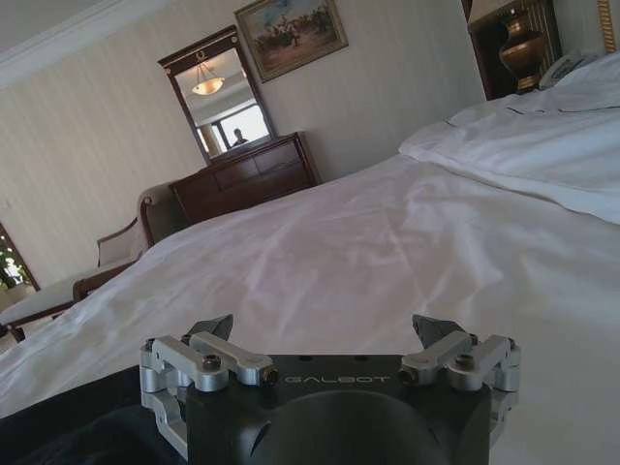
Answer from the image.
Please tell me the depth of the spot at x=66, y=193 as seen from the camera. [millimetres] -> Roughly 3754 millimetres.
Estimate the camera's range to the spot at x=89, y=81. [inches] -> It's roughly 135.4 inches from the lens.
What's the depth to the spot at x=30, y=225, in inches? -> 152.7 inches or so.
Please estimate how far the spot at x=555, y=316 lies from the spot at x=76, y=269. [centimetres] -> Approximately 452.5 centimetres.
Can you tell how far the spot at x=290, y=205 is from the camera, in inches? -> Maybe 47.8 inches.
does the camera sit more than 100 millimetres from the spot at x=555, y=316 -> Yes.
